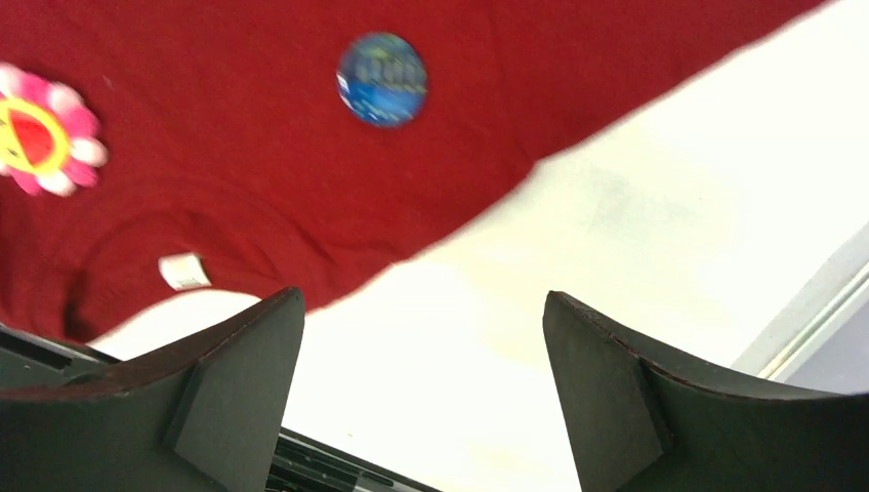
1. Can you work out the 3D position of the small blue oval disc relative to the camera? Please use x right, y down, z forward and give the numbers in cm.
-2.5, -8.7, 22.2
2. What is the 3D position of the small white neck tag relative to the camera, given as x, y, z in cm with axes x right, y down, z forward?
-15.7, 1.7, 27.9
